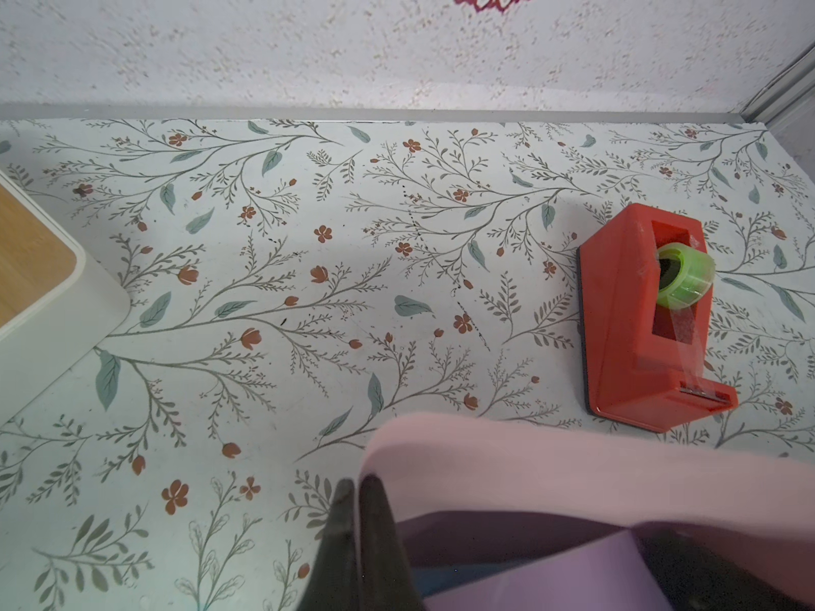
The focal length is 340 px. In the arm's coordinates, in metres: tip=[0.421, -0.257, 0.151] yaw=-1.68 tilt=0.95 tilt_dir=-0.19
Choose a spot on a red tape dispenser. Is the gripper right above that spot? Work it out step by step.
Red tape dispenser: pixel (644, 261)
Spot straight below the gripper: (344, 492)
Error right in the picture ≈ 0.212 m
Error up in the picture ≈ 0.139 m
Picture right, in the arm's axes = (cos(yaw), sin(yaw)) = (cos(-1.68), sin(-1.68)) = (-0.109, -0.994)
Picture up, in the arm's axes = (-sin(yaw), cos(yaw)) = (0.994, -0.109)
Move = error right * picture right + error up * picture up = 0.212 * (-0.109, -0.994) + 0.139 * (0.994, -0.109) = (0.115, -0.226) m
New position = tip + move = (0.421, -0.257) + (0.115, -0.226) = (0.536, -0.483) m
Distance to move = sqrt(0.115^2 + (-0.226)^2) = 0.254 m
Lined up (within 0.02 m)? 0.254 >= 0.02, so no
